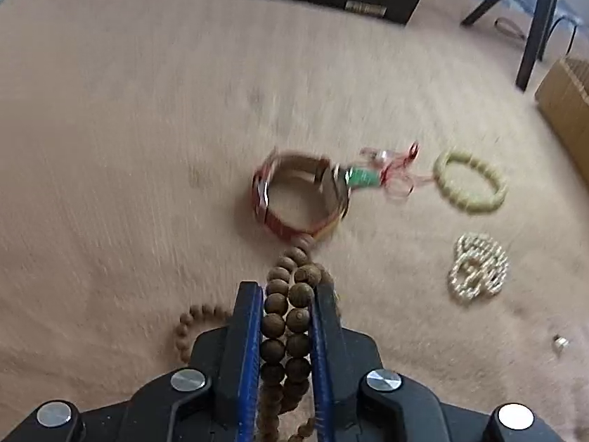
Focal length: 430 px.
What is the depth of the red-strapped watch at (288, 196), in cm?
24.8
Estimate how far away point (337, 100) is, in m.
0.344
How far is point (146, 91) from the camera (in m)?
0.311
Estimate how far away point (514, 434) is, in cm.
5.6
